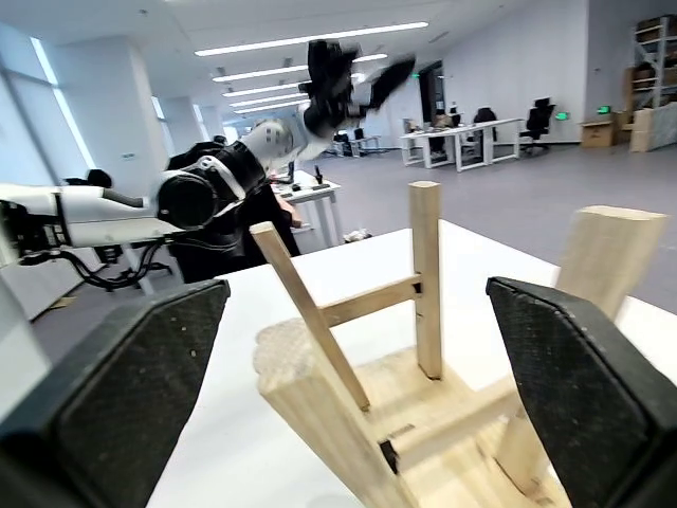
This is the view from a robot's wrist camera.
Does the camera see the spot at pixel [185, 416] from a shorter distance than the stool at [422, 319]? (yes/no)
Yes
